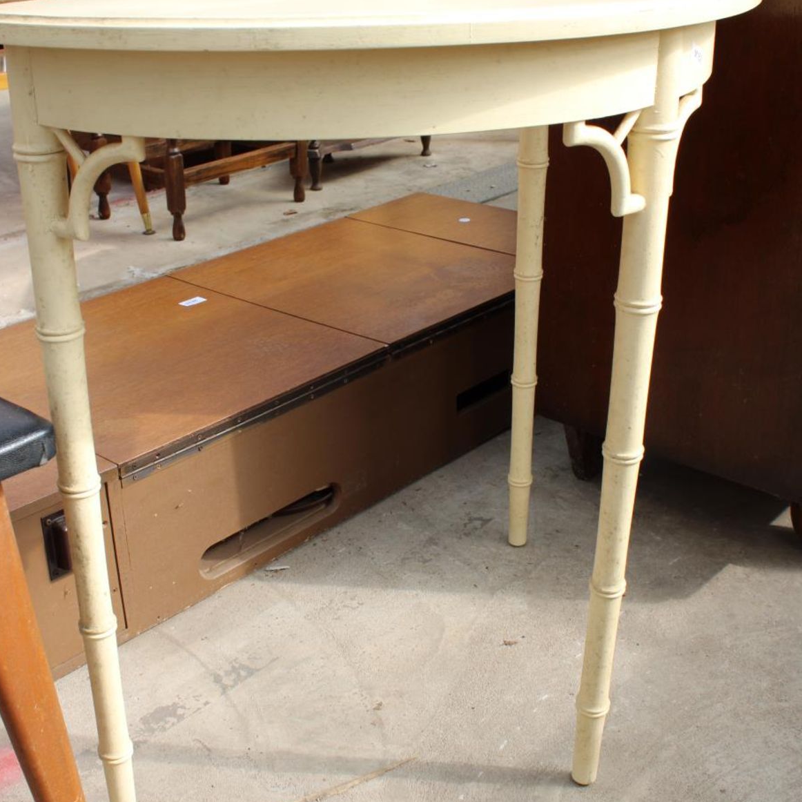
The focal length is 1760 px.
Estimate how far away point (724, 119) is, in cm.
214.4
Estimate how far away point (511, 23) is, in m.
1.452
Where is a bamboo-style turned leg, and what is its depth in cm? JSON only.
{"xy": [71, 424], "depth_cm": 168.7}
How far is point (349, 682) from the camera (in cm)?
208.4
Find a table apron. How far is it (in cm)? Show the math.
Position in the image: (353, 88)
Edges: (35, 99), (708, 72)
Size in the image = √((708 − 35)² + (99 − 72)²) = 674 px
Actual size ≈ 57.7 cm
Distance from the camera = focal length × actual size / size in the image = 1760 × 57.7 / 674 = 150.7 cm
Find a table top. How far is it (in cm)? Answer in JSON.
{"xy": [390, 2], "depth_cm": 154.7}
